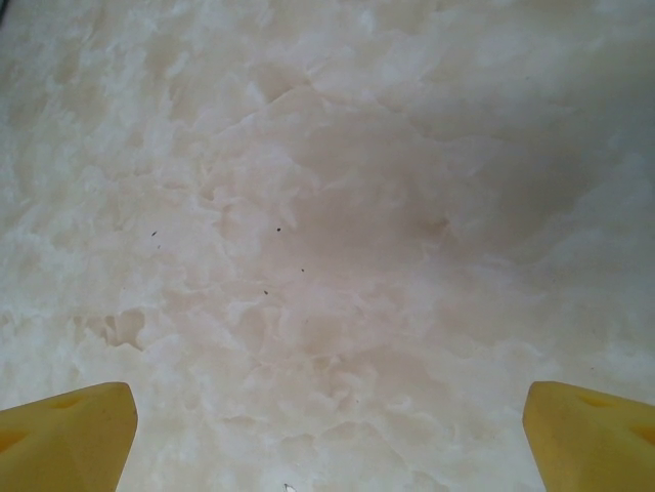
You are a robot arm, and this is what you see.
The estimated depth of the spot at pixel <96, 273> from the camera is 0.302 meters.
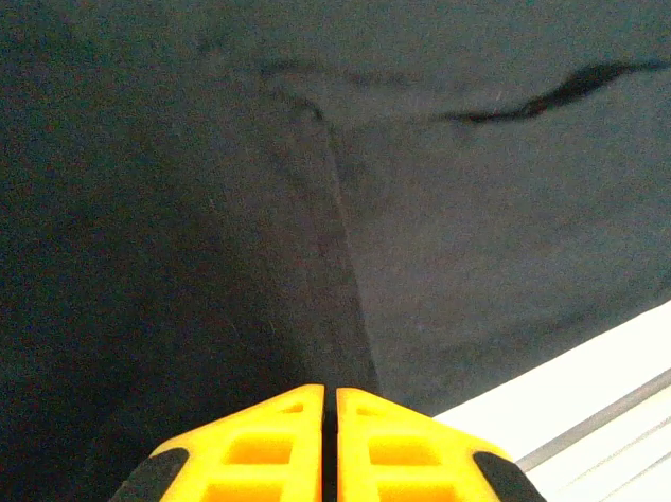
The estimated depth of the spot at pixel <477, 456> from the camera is 0.062 meters.
